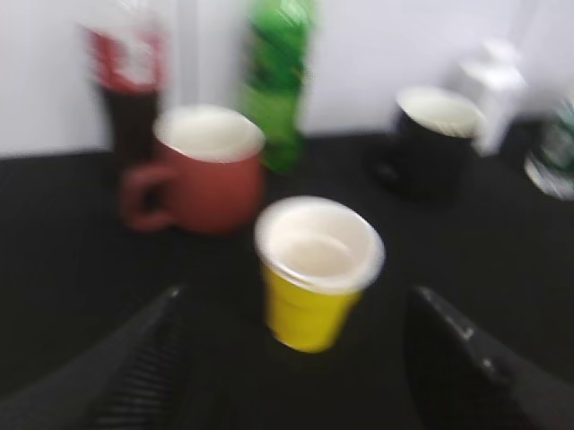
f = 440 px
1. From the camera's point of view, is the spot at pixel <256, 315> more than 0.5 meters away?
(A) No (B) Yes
A
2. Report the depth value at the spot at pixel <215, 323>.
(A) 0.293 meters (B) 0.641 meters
A
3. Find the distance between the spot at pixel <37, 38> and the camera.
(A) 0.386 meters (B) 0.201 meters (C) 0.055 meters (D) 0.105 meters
A
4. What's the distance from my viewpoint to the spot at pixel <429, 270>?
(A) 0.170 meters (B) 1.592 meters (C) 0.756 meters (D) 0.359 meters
D
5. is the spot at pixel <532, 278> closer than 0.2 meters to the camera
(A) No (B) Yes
A
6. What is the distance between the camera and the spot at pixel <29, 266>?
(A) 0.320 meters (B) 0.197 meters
A
